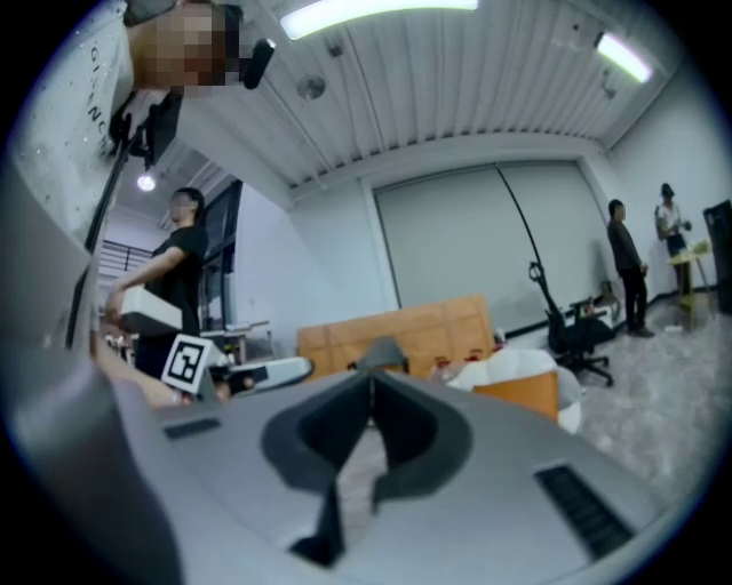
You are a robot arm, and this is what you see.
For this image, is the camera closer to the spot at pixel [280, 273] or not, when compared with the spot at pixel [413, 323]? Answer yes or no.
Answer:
no
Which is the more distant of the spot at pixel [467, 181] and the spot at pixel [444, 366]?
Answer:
the spot at pixel [467, 181]
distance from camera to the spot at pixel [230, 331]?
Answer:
1.37 m
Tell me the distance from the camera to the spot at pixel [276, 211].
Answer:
2.30 m
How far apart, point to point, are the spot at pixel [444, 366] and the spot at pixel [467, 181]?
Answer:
2.18 m
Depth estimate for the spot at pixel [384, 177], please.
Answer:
1.97 m
